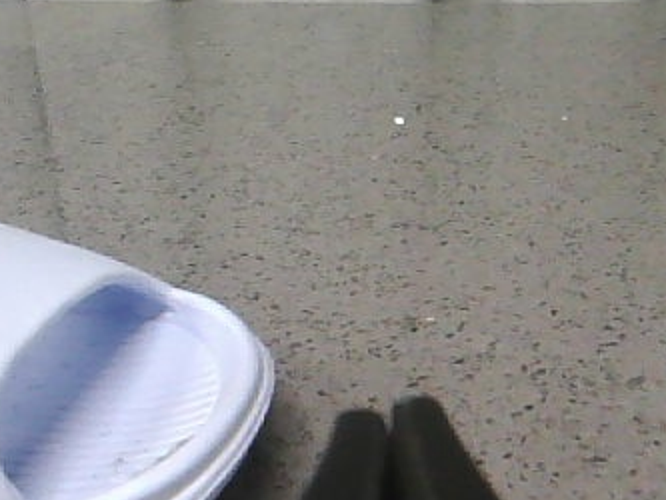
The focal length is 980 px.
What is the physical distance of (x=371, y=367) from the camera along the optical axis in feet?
0.885

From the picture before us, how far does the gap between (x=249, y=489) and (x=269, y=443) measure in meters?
0.016

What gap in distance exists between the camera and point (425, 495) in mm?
91

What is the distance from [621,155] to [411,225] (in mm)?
103

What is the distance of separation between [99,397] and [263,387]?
4.2 cm

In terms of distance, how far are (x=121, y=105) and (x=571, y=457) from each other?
0.998ft

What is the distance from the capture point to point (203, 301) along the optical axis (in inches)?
10.05

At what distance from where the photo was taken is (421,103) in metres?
0.452

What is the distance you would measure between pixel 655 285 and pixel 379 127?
0.165 m

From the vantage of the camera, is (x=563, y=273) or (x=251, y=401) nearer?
(x=251, y=401)

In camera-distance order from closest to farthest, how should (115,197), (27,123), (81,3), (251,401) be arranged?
1. (251,401)
2. (115,197)
3. (27,123)
4. (81,3)

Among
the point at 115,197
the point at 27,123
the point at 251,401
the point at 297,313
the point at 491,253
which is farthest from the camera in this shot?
the point at 27,123

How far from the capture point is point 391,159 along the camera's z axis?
396 millimetres

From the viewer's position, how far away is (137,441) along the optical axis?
0.221m

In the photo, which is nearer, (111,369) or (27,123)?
(111,369)

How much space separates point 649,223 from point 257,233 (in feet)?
0.448

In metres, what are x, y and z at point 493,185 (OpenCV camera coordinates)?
(0.061, -0.025, 0.368)

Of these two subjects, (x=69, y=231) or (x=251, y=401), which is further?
(x=69, y=231)

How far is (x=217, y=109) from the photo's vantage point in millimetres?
455

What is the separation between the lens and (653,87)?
18.04 inches

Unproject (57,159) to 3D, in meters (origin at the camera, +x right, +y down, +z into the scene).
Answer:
(-0.113, -0.038, 0.410)

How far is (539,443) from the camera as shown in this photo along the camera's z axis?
0.779 ft

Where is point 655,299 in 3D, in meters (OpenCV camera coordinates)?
(0.097, 0.015, 0.291)
